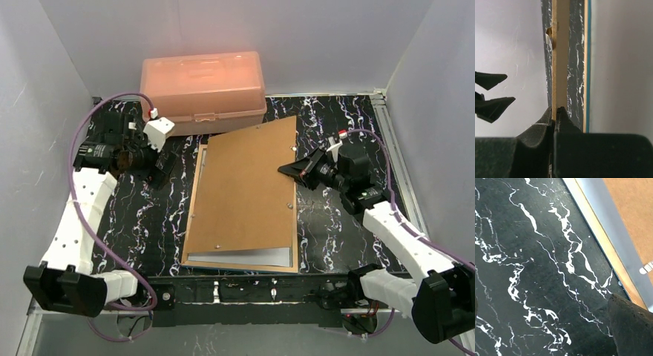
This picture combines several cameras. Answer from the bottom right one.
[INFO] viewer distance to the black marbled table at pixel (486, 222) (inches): 13.6
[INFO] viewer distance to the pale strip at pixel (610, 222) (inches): 13.4
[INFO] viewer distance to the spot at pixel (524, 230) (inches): 13.8
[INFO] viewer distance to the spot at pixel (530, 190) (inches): 13.3
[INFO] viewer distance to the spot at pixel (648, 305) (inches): 14.3
